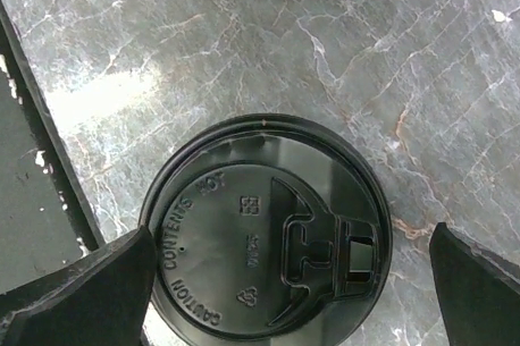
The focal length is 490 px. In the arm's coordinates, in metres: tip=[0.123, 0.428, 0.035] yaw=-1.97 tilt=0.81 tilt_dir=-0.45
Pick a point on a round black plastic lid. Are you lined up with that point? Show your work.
Round black plastic lid: at (268, 213)
Spot straight below the gripper: (291, 235)
Gap right in the picture ≈ -0.007 m
Gap up in the picture ≈ 0.007 m
Picture right, in the arm's axes = (cos(yaw), sin(yaw)) = (cos(-1.97), sin(-1.97)) = (-0.389, -0.921)
Picture up, in the arm's axes = (-sin(yaw), cos(yaw)) = (0.921, -0.389)
Move = gap right × picture right + gap up × picture up = -0.007 × (-0.389, -0.921) + 0.007 × (0.921, -0.389) = (0.009, 0.004) m
Target = tip + move = (0.123, 0.428) + (0.009, 0.004) = (0.132, 0.432) m
Distance to move = √(0.009² + 0.004²) = 0.010 m
Lined up (within 0.02 m)? 0.010 < 0.02, so yes
